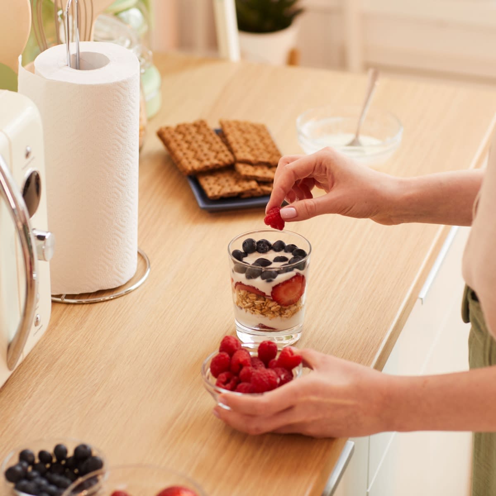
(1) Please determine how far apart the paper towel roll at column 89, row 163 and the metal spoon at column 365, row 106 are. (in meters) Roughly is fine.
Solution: Looks like 0.46 meters.
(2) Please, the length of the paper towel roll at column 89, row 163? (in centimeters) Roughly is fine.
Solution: Looks like 23 centimeters.
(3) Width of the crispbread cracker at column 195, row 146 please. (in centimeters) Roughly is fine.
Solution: Maybe 7 centimeters.
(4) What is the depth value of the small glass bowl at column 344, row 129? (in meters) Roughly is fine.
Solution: Maybe 1.43 meters.
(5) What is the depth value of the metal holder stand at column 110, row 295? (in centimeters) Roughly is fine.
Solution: It's 114 centimeters away.
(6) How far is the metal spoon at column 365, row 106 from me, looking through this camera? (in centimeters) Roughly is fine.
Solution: It's roughly 140 centimeters from the lens.
